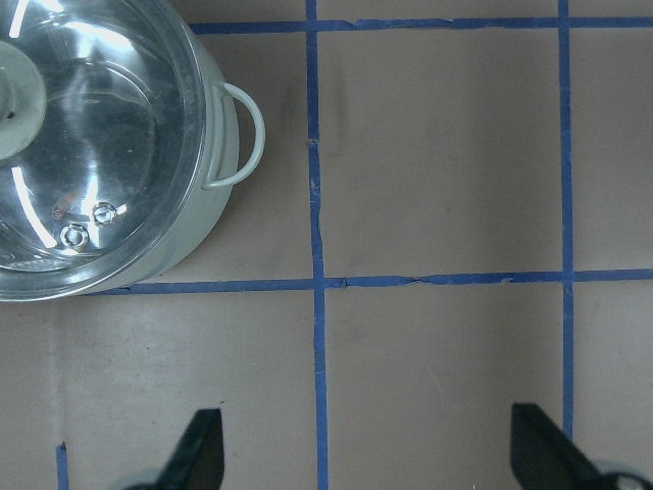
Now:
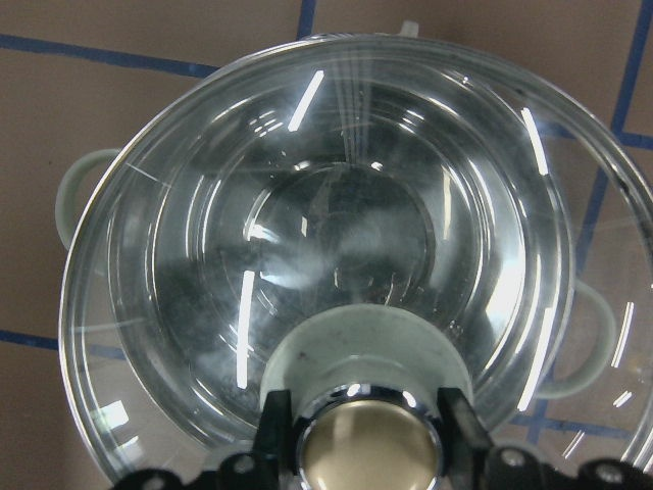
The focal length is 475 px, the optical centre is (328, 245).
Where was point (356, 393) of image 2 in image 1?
out of view
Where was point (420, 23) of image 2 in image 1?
out of view
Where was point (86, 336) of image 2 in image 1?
out of view
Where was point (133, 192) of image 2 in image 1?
out of view
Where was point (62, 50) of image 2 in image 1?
out of view
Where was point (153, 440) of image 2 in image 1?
out of view
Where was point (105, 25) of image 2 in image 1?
out of view
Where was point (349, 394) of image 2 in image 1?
out of view
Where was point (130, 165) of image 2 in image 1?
out of view
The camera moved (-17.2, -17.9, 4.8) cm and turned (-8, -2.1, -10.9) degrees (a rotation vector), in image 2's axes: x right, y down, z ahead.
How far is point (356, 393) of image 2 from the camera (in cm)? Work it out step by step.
Same point in image 1: out of view, so can't triangulate
Depth by eye ≈ 13.7 cm
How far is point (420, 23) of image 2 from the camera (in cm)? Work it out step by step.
Same point in image 1: out of view, so can't triangulate
Depth by eye ≈ 34.7 cm
